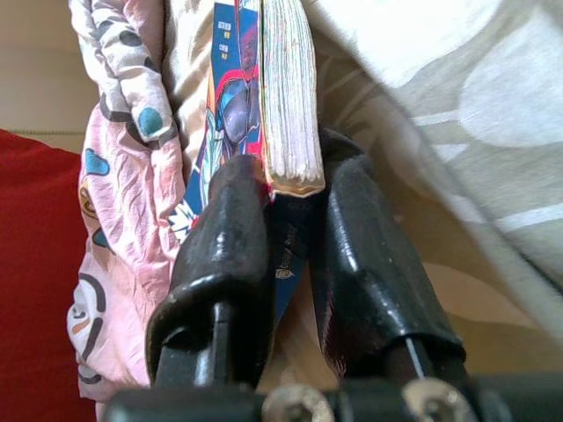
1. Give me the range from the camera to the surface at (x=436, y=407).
Relative to the camera, the surface at (x=436, y=407) sits at a depth of 0.051 m.
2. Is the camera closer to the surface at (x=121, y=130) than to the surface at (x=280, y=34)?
no
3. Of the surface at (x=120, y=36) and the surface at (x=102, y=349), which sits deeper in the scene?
Comparing how far the surface at (x=120, y=36) and the surface at (x=102, y=349) are from the camera, the farther is the surface at (x=102, y=349).
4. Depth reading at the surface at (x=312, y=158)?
The camera depth at the surface at (x=312, y=158) is 0.071 m.
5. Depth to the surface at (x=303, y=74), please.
Looking through the camera, the surface at (x=303, y=74) is about 0.085 m away.
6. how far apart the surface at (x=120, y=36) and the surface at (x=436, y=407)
The vector from the surface at (x=120, y=36) to the surface at (x=436, y=407) has a length of 0.415 m.
